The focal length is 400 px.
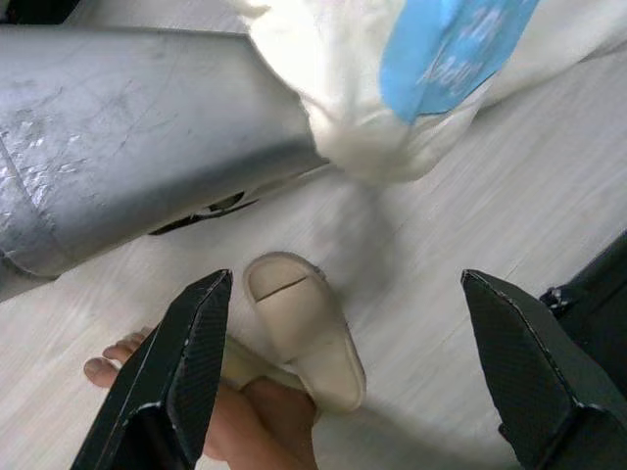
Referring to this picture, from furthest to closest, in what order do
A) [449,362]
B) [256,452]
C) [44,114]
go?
1. [449,362]
2. [256,452]
3. [44,114]

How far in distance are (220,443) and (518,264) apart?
515mm

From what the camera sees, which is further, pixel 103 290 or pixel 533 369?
pixel 103 290

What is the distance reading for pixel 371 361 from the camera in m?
0.64

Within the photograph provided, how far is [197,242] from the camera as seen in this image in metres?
0.56

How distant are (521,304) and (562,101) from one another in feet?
2.07

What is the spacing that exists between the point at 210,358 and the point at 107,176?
0.213ft

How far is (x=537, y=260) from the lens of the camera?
0.64m

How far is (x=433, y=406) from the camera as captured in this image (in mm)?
670

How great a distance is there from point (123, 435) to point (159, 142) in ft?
0.29

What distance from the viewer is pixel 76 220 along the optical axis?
11.2 centimetres

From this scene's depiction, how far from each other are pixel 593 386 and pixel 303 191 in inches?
19.89

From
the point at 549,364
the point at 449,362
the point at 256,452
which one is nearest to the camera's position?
the point at 549,364

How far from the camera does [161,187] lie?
126 mm

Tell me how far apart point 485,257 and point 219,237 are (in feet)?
1.36

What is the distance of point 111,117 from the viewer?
11.5 centimetres

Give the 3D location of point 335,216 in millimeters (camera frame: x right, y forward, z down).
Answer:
(33, 577, -18)

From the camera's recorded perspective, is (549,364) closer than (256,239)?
Yes

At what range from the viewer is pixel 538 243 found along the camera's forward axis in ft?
2.07

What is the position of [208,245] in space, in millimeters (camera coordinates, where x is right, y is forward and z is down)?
(-151, 565, 23)

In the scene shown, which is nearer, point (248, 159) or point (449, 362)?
point (248, 159)

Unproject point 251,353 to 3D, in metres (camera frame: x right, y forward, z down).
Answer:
(-0.093, 0.592, 0.188)

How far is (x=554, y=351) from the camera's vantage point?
2.93 inches
